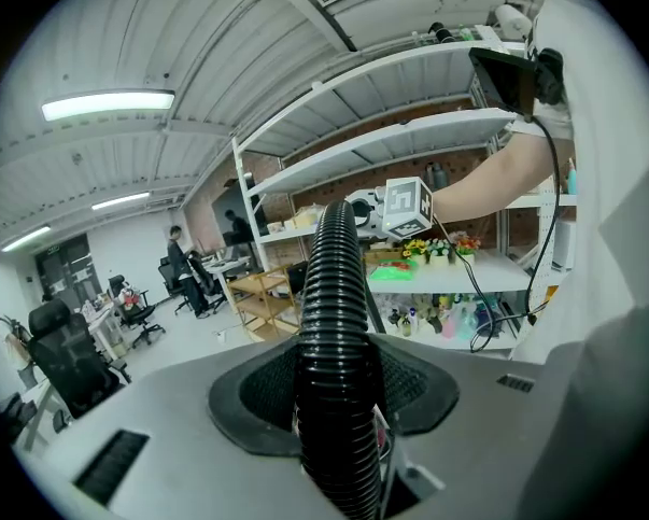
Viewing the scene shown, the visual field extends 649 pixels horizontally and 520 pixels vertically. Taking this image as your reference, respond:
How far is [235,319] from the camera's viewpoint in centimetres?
212.7

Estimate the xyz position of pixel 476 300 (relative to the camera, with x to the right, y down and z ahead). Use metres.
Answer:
(0.882, 0.246, 0.726)

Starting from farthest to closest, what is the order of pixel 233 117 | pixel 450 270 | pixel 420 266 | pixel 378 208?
pixel 233 117 → pixel 420 266 → pixel 450 270 → pixel 378 208

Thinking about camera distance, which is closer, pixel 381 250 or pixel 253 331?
pixel 381 250

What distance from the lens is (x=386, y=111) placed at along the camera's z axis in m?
0.994

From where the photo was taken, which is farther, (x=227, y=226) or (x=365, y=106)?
(x=227, y=226)

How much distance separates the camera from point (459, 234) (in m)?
0.909

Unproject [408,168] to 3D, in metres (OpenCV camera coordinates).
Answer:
(0.702, -0.771, 1.166)

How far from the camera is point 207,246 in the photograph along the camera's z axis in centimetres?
361.4

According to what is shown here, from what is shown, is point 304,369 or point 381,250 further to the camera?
point 381,250

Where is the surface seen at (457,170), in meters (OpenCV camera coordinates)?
(1.051, -0.706, 0.962)

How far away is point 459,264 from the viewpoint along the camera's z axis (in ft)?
2.852

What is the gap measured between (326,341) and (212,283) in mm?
2954

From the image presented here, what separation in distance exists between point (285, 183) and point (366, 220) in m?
1.169

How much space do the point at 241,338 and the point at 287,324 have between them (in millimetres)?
677

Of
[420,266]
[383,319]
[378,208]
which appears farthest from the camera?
[383,319]

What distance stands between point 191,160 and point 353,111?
341.3 cm

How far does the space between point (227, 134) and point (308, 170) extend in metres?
2.128

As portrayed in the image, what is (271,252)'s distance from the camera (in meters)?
2.374

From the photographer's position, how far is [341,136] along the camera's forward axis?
1.318 meters

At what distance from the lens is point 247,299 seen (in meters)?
1.593

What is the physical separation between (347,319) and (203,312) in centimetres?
332.9

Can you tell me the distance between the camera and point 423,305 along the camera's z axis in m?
1.098
